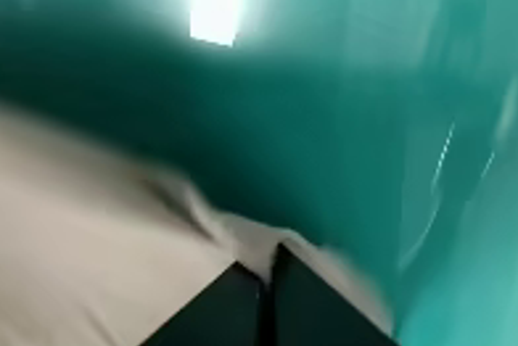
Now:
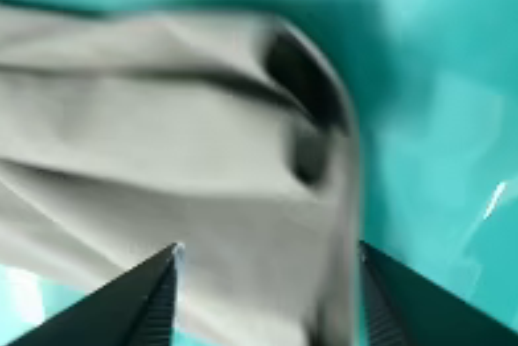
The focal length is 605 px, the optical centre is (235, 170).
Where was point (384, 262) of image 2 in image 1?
on the gripper
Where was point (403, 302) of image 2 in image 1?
on the gripper
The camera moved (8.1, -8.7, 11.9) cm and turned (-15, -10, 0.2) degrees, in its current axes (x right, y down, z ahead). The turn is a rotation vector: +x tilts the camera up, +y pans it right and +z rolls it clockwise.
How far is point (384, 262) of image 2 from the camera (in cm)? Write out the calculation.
Match in image 1: it moves with the camera, so can't triangulate
Depth by eye ≈ 15.7 cm
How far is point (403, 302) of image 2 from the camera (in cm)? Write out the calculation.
Match in image 1: it moves with the camera, so can't triangulate
Depth by eye ≈ 13.9 cm
